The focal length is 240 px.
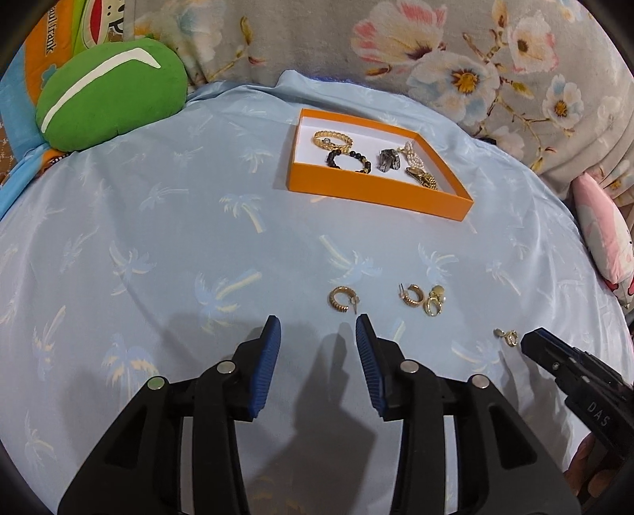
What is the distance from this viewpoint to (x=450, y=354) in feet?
0.45

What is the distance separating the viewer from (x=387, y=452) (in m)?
0.09

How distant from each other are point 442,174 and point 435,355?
0.26 m

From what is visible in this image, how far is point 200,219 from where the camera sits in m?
0.18

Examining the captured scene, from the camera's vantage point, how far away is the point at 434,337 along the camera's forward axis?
5.75 inches

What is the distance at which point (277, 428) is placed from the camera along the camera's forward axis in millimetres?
97

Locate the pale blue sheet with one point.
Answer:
[158,221]

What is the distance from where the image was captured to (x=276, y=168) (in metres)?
0.25

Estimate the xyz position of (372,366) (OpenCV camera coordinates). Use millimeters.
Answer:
(21, 42, 85)

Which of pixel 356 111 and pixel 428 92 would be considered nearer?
pixel 356 111

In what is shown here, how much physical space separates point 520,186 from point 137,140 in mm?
712

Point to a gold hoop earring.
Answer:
[343,299]

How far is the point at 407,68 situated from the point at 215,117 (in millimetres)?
396

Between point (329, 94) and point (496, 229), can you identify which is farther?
point (329, 94)

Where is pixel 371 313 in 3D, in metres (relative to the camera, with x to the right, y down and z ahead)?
(0.035, 0.036, 0.153)

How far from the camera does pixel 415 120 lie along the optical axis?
387mm

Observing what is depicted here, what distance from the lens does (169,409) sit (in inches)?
2.24

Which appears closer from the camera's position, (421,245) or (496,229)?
(421,245)

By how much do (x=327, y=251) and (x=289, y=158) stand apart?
5.93 inches
